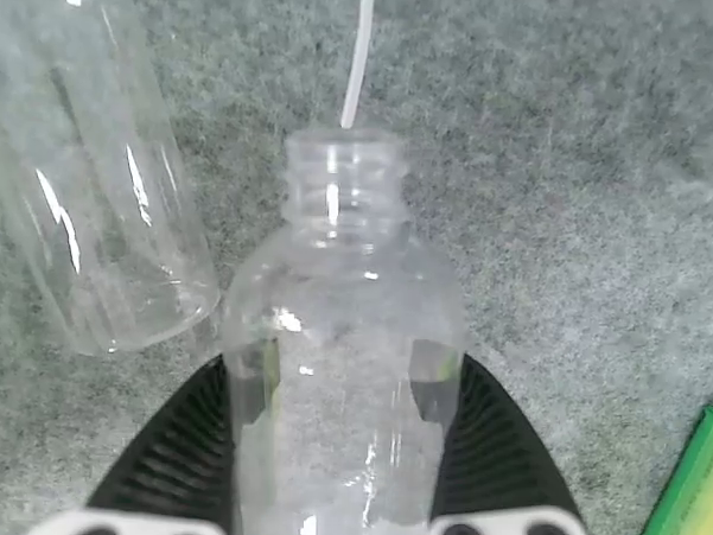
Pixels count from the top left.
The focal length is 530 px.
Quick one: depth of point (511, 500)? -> The depth is 8.4 cm.
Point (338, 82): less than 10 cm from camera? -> no
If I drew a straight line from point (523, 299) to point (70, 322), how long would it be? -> That's roughly 14.8 cm.
